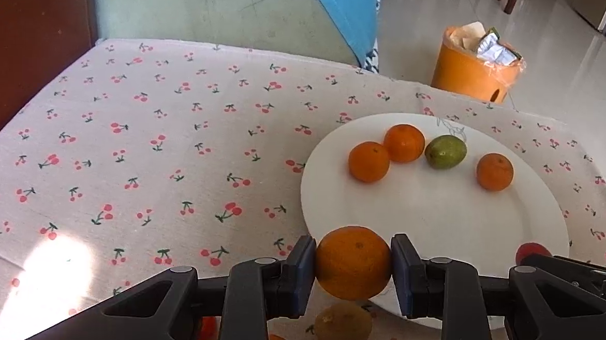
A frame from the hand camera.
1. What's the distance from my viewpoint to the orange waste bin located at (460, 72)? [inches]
The camera is 31.2 inches from the orange waste bin located at (460, 72).
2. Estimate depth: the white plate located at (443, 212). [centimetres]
Somewhere near 27.8 centimetres.
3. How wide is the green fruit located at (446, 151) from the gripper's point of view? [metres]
Probably around 0.034 metres.
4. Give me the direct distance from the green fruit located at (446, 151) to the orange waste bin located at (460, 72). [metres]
About 0.540 metres.
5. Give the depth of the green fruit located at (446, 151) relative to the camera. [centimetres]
The camera is 30.1 centimetres from the green fruit located at (446, 151).
